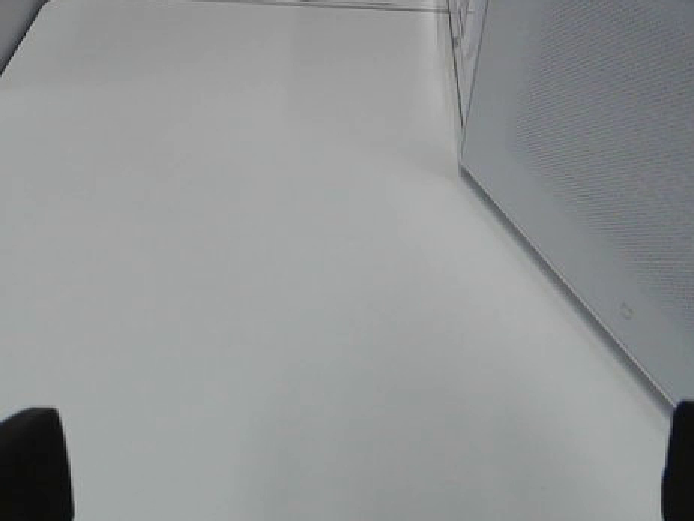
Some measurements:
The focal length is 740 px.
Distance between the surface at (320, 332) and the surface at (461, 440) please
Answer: I get 0.105 meters.
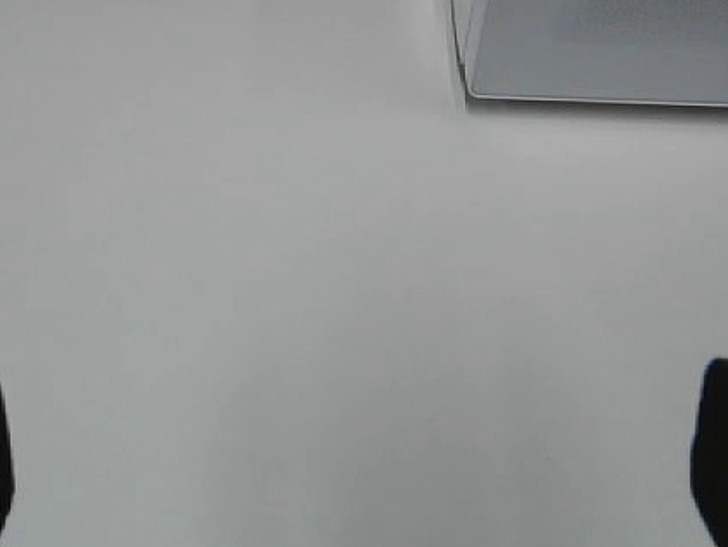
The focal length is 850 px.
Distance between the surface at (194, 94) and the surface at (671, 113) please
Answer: I get 0.298 meters.
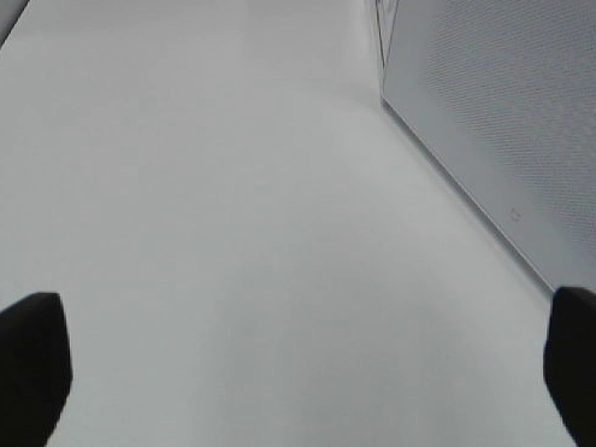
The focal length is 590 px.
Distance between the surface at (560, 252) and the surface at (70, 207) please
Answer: I get 0.350 meters.
